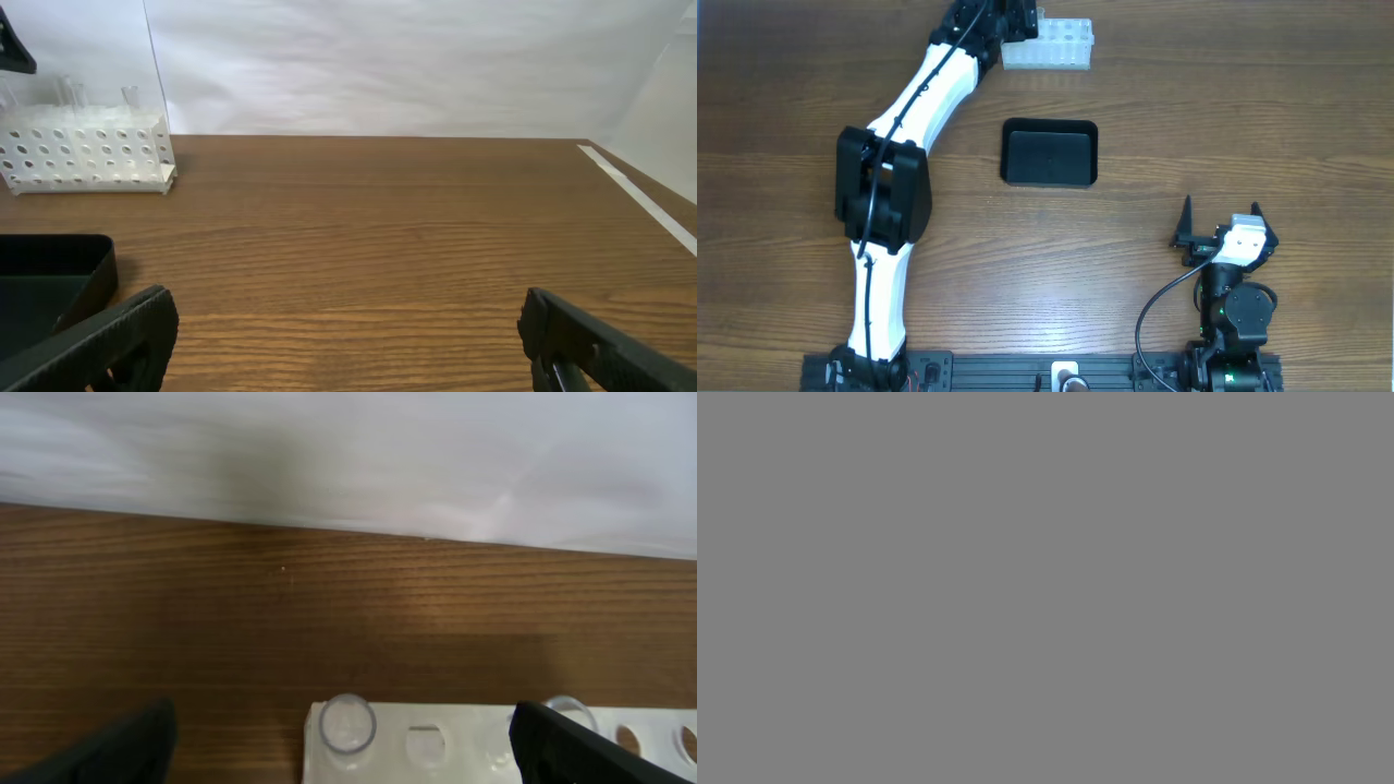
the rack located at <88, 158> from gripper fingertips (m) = 0.445
